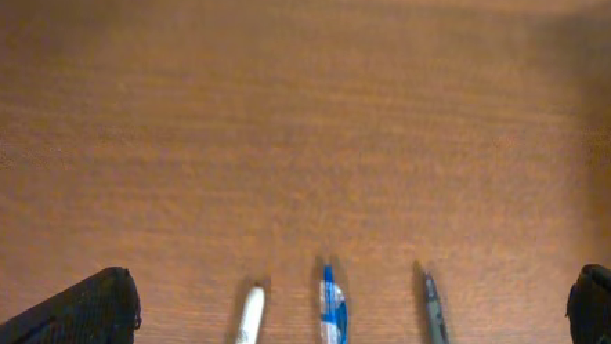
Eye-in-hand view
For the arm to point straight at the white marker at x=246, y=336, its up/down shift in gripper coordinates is 15.4 cm down.
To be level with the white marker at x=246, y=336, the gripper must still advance 11.5 cm.
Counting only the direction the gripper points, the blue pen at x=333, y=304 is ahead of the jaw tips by 12.9 cm.
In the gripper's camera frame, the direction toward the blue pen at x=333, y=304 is down.
